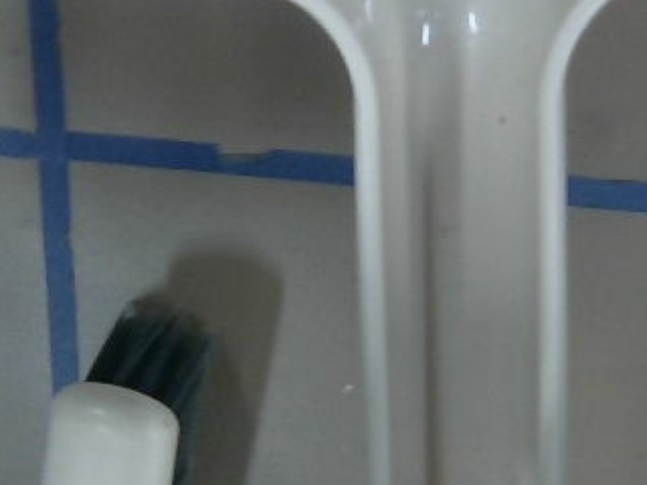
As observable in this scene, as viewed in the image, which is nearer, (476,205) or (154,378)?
(476,205)

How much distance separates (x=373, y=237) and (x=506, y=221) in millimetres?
20

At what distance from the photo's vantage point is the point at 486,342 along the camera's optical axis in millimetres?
143

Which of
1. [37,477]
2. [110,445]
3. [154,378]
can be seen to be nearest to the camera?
[110,445]

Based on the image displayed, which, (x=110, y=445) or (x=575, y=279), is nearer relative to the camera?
(x=110, y=445)

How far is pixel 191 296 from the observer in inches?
12.54

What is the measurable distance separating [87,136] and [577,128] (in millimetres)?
154

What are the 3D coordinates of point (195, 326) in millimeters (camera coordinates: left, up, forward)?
(43, -28, 322)

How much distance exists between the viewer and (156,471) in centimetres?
27.8

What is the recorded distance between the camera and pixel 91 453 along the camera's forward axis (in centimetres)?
27.5

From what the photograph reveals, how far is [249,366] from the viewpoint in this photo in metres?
0.324

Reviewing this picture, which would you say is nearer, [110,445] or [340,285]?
[110,445]

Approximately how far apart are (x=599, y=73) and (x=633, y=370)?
10.0cm

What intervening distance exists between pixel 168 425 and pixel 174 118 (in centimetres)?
9.5

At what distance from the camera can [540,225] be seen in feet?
0.450

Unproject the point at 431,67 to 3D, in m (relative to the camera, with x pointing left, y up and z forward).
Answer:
(-0.016, 0.027, 0.142)

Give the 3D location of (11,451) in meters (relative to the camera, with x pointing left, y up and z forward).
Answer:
(0.113, -0.076, 0.350)

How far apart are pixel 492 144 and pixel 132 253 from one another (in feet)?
0.653

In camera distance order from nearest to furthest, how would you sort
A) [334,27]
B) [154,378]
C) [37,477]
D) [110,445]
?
[334,27], [110,445], [154,378], [37,477]

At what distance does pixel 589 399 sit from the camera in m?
0.310

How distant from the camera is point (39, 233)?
319mm

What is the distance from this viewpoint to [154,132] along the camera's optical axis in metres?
0.301

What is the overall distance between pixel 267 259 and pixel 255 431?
65 mm
